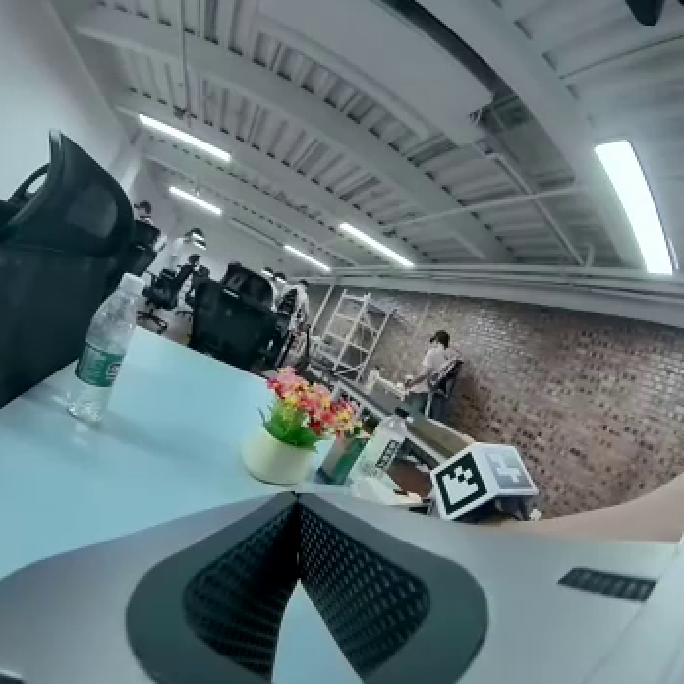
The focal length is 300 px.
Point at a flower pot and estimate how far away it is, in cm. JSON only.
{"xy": [272, 460], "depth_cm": 48.1}
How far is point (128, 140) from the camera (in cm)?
358.7
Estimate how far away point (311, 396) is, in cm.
47.1
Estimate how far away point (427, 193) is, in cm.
280.8
